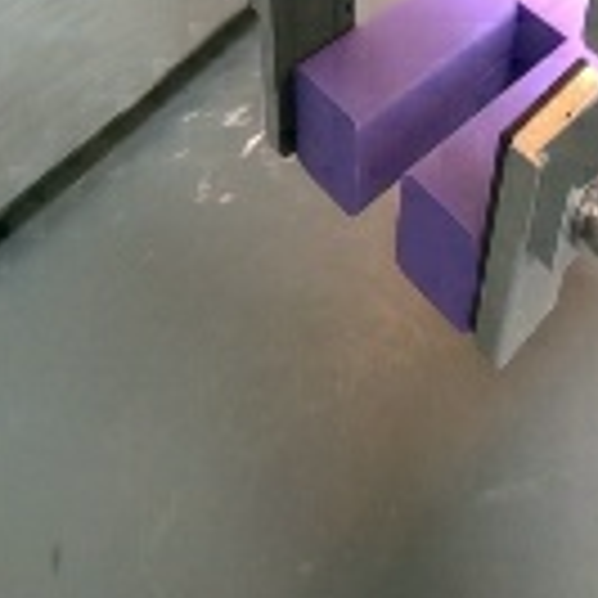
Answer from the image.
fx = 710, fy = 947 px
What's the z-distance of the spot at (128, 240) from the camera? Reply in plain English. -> From the lens, the spot at (128, 240) is about 9.9 inches away.
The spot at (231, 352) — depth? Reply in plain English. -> The distance from the camera to the spot at (231, 352) is 8.8 inches.
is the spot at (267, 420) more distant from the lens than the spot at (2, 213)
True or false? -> false
